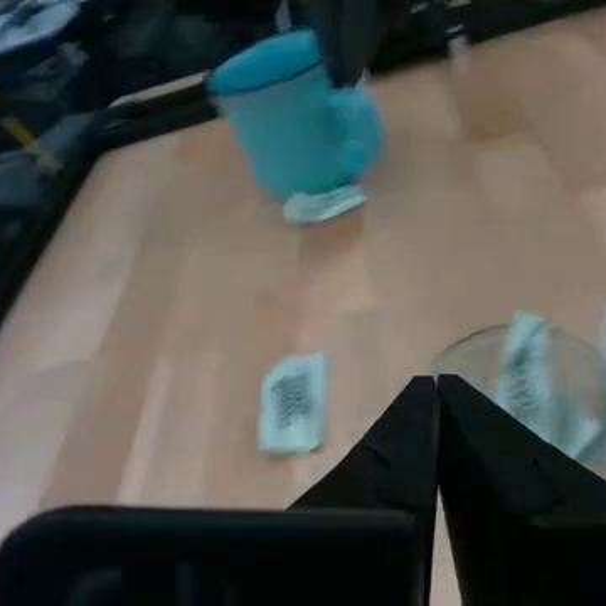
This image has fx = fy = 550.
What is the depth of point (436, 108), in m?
0.489
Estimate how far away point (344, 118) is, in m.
0.376
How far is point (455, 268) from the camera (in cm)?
33.2
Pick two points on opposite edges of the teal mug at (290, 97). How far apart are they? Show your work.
Physical span ≈ 12.8 cm
Opposite edges: (261, 43), (339, 186)
Span in pixels = sqrt((339 - 261)^2 + (186 - 43)^2) = 163 px
